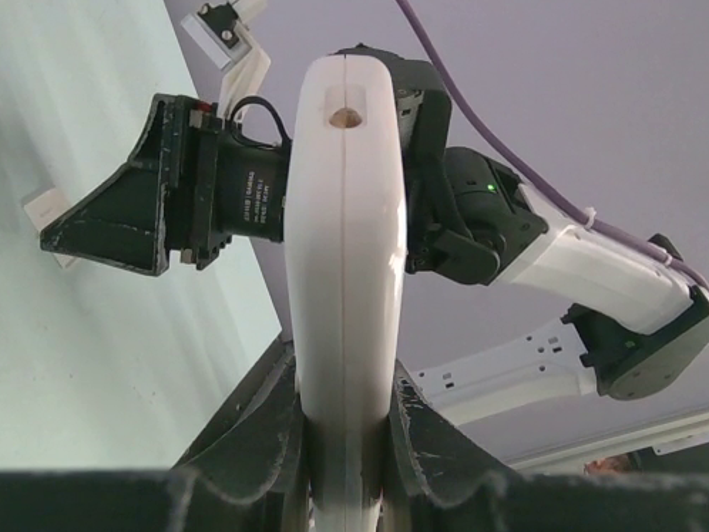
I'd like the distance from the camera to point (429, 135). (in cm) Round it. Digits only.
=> 31
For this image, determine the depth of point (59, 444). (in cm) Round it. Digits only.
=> 31
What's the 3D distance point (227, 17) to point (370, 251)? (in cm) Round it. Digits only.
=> 29
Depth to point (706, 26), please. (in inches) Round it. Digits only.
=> 30
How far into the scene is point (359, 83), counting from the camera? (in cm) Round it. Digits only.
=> 10
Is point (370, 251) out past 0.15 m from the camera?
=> No
